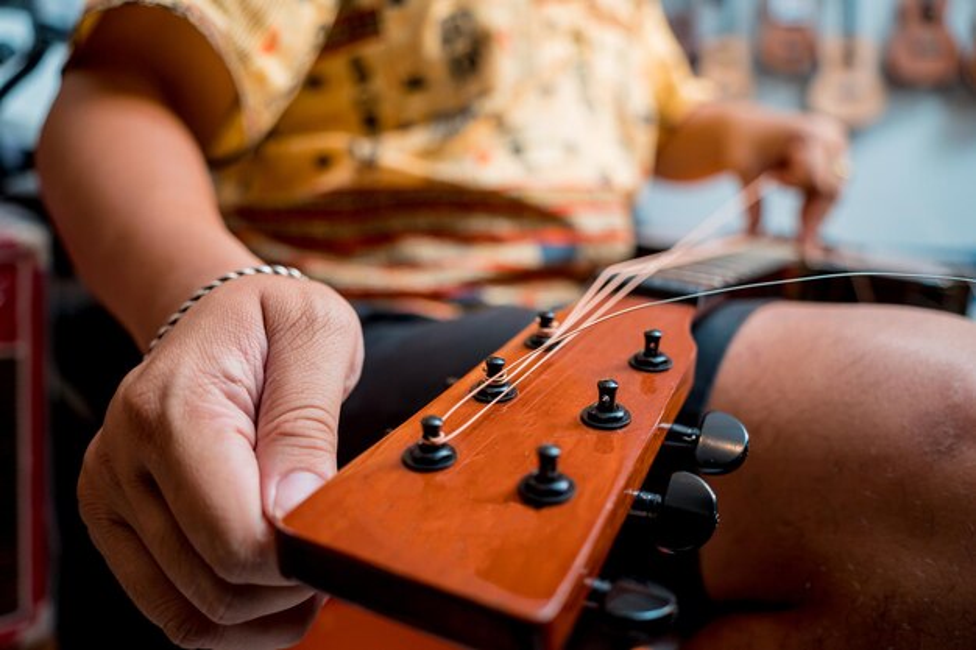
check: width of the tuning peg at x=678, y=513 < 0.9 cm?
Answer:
no
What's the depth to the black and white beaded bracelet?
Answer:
36.0 cm
